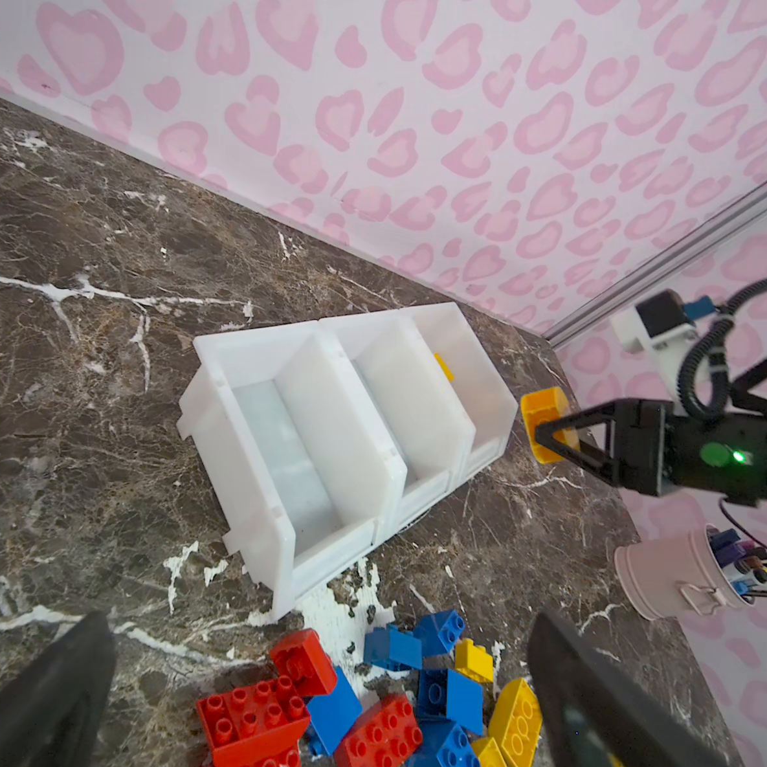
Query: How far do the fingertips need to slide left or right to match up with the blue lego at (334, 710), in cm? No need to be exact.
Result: Maybe 1 centimetre right.
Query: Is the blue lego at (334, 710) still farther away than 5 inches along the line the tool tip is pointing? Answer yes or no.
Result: No.
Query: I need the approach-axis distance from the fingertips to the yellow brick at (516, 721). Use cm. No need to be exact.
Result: About 15 centimetres, forward only.
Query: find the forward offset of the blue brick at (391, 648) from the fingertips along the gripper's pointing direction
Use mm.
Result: 144 millimetres.
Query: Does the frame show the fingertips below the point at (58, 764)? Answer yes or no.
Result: No.
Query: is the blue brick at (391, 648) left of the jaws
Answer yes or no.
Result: No.
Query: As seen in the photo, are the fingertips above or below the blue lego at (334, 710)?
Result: The fingertips appear above the blue lego at (334, 710) in the photo.
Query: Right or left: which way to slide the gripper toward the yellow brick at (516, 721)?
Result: The answer is right.
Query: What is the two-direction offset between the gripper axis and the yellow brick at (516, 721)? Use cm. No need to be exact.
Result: Go 17 centimetres to the right and 31 centimetres down.
